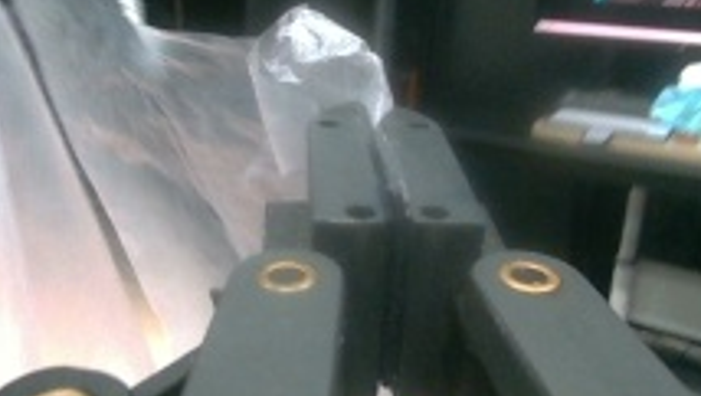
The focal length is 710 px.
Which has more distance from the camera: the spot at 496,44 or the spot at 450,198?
the spot at 496,44
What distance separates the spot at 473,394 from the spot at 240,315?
2.8 centimetres
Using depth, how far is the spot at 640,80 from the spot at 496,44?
39.7 centimetres
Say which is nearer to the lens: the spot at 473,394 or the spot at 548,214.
the spot at 473,394
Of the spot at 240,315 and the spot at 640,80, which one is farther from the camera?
the spot at 640,80
